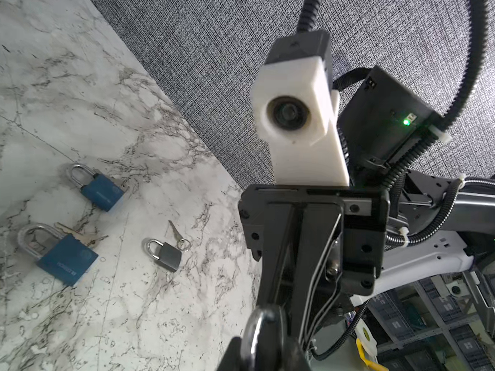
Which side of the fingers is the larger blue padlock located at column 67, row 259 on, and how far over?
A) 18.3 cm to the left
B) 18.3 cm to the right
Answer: A
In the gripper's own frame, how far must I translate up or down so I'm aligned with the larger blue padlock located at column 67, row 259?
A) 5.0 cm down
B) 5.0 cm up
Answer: A
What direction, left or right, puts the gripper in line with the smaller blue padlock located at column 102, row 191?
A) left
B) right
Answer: A
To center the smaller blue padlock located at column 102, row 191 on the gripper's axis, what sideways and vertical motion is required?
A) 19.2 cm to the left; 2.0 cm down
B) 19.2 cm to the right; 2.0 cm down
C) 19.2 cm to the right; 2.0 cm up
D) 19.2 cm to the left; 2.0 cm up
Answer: A
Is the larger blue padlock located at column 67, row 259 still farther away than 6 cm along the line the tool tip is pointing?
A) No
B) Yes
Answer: B
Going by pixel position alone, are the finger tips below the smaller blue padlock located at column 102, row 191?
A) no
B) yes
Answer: B
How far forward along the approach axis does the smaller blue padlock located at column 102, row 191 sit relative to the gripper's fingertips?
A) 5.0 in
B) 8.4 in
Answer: B
